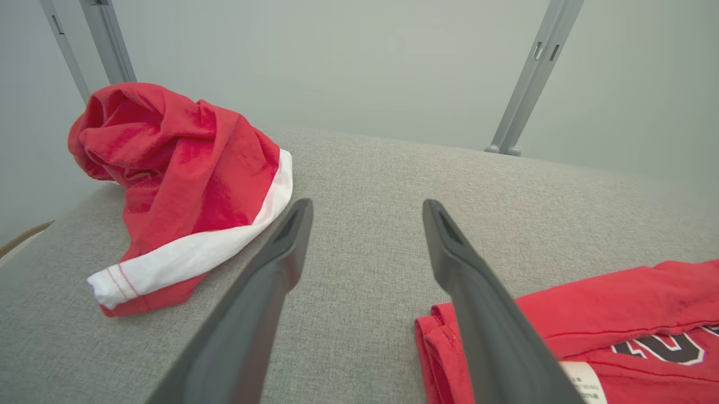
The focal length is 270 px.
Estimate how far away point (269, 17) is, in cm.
58.7
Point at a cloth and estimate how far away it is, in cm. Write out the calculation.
Position in the image: (200, 169)
Edge pixels: (171, 91), (198, 282)
Span in the image = sqrt((198 - 171)^2 + (282 - 91)^2) = 193 px
Physical span ≈ 14.0 cm
Depth = focal length * physical span / span in the image = 270 * 14.0 / 193 = 19.6 cm
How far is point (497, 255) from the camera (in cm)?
24.3
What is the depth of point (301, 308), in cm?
19.2
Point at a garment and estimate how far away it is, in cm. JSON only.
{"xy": [627, 320], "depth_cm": 18.1}
